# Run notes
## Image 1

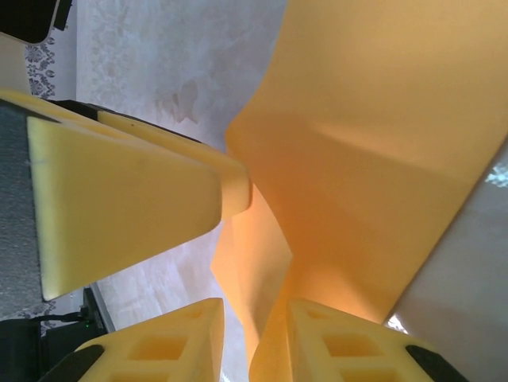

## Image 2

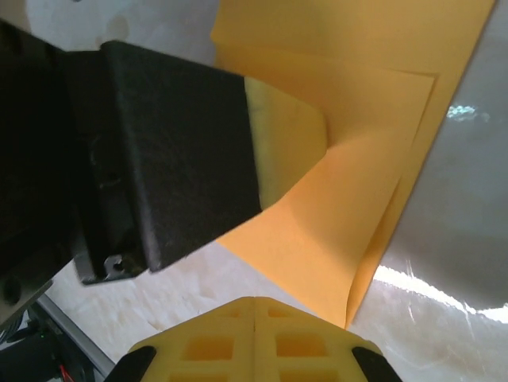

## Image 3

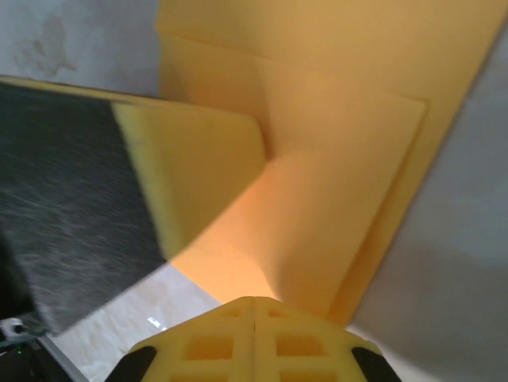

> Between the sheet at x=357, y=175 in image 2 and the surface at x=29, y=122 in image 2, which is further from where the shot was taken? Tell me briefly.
The farther one is the sheet at x=357, y=175 in image 2.
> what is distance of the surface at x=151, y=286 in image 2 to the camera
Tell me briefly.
0.213 metres or so.
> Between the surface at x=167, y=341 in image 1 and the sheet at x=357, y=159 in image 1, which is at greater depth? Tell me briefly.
The sheet at x=357, y=159 in image 1 is deeper.
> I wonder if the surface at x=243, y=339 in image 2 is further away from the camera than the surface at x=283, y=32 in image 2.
no
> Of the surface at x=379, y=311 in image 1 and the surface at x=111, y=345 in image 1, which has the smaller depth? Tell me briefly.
That's the surface at x=111, y=345 in image 1.
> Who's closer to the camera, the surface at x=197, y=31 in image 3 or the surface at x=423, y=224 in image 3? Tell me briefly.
The surface at x=423, y=224 in image 3 is the nearer one.
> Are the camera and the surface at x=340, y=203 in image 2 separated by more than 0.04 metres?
yes
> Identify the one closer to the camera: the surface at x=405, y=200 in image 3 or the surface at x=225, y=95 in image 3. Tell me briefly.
It looks like the surface at x=405, y=200 in image 3 is nearer.
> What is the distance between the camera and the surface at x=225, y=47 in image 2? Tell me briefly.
Depth: 0.124 metres.
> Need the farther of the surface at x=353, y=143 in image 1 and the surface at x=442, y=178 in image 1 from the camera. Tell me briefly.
That would be the surface at x=353, y=143 in image 1.
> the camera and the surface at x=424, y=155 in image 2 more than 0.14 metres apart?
no
